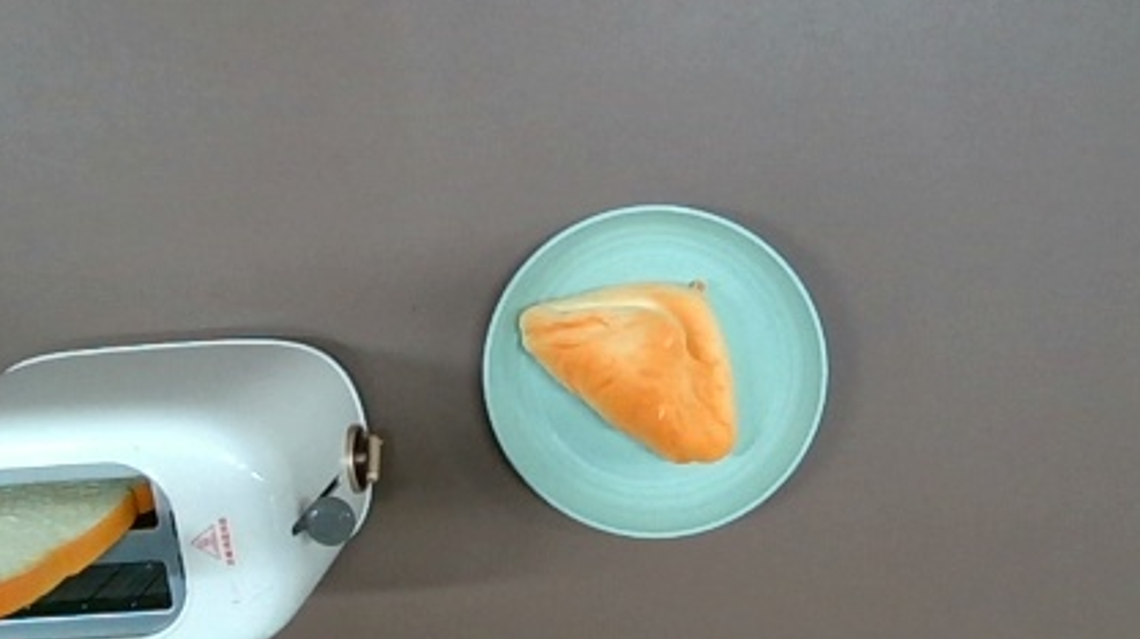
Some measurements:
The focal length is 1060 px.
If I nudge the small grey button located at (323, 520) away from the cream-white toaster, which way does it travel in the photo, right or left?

right

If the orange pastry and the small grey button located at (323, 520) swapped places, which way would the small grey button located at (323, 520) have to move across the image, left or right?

right

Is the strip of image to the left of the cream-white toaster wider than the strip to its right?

no

